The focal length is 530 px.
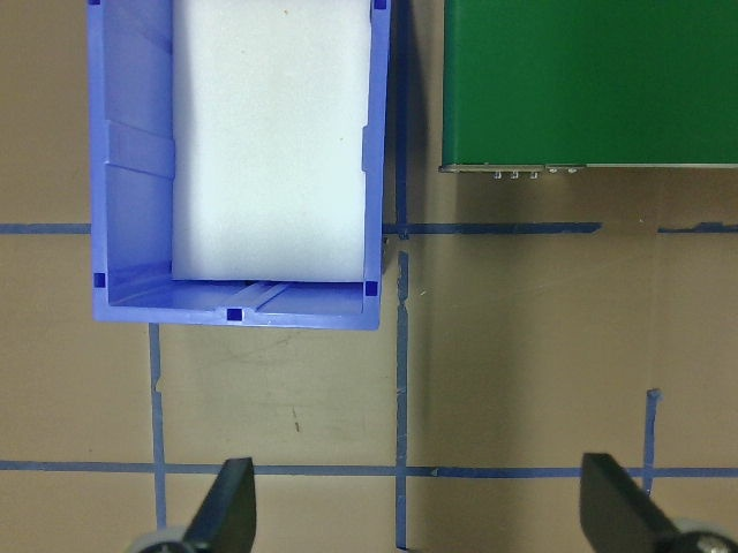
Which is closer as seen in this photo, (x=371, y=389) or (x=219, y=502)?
(x=219, y=502)

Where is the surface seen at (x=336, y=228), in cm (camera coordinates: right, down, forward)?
(-3.3, -4.2, 46.7)

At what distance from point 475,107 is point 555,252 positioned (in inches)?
6.38

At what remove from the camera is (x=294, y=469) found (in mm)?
529

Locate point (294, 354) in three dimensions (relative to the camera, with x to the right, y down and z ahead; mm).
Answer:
(-76, 75, 515)

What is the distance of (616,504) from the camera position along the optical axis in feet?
0.394

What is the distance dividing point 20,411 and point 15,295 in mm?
118

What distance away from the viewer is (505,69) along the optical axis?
41.1 cm

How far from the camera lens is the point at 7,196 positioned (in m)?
0.510

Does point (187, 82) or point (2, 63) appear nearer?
point (187, 82)

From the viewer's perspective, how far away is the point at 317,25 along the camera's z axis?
45.2 centimetres

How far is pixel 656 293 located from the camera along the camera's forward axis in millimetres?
495

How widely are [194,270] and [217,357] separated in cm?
9.7

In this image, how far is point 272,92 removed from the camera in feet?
1.503

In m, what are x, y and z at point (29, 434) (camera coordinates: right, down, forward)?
(-0.347, 0.160, 0.536)

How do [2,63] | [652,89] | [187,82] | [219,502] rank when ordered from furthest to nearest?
1. [2,63]
2. [187,82]
3. [652,89]
4. [219,502]

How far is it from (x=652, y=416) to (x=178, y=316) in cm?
43.7

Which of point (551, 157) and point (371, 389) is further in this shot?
point (371, 389)

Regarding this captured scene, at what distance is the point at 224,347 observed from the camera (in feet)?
1.698

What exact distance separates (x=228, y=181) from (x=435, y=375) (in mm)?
261

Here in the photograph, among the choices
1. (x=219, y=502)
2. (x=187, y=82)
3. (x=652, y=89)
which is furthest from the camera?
(x=187, y=82)

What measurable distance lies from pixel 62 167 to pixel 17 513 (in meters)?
0.358

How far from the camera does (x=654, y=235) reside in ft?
1.603
